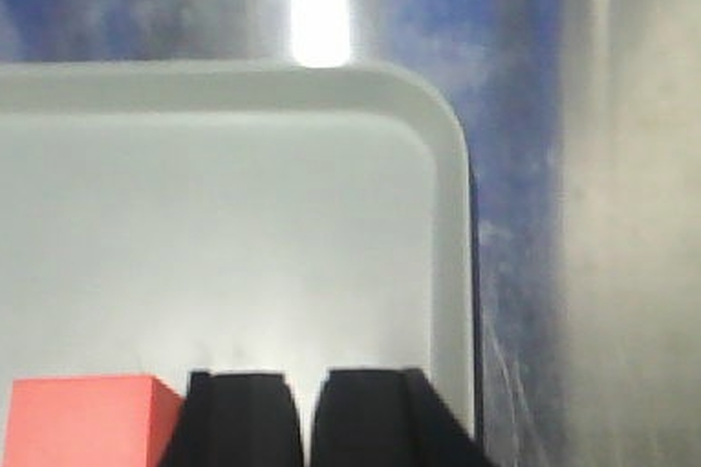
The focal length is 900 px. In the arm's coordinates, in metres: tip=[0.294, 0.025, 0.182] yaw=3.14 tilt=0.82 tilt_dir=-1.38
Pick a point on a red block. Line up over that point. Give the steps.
Red block: at (83, 436)
Spot straight below the gripper: (307, 410)
Offset right in the image: about -0.069 m
Offset up in the image: about 0.011 m, ignoring height (the point only appears below the landing spot because of the viewpoint)
Image right, in the arm's axes = (cos(yaw), sin(yaw)) = (cos(3.14), sin(3.14)) = (-1.000, 0.002)
Image up, in the arm's axes = (-sin(yaw), cos(yaw)) = (-0.002, -1.000)
Move = offset right * image right + offset up * image up = -0.069 * (-1.000, 0.002) + 0.011 * (-0.002, -1.000) = (0.069, -0.011) m
Goal = tip + move = (0.294, 0.025) + (0.069, -0.011) = (0.363, 0.014) m
Length of the move = sqrt(0.069^2 + (-0.011)^2) = 0.070 m
Lined up before the move (within 0.02 m)? 0.070 >= 0.02, so no
